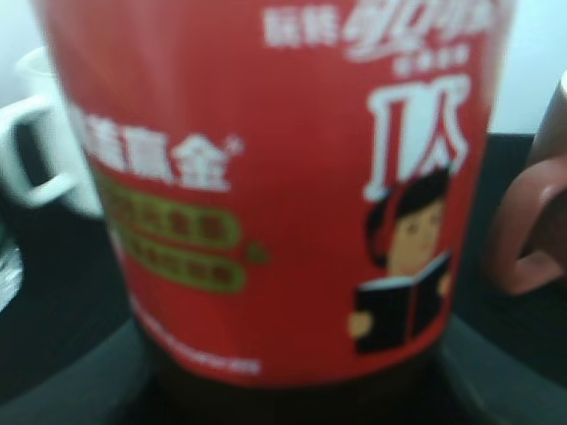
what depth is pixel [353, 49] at 4.7 cm
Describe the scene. A red container with white Chinese text and a cartoon of a person reading a book fills most of the view. Behind it on a dark surface are a white mug on the left and a brownish-pink mug-like object with a handle on the right. Dark gripper parts show at the bottom of the frame.
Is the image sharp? No, it is rather blurry, and the printed text looks soft.
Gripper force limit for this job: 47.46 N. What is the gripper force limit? 47.46 N
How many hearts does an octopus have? An octopus has three hearts.
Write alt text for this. Close-up of a red container printed with Chinese text and a cartoon reader, with mugs behind it.
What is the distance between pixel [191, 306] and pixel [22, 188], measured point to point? 21.3 cm
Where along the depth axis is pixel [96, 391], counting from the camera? 7.2 cm
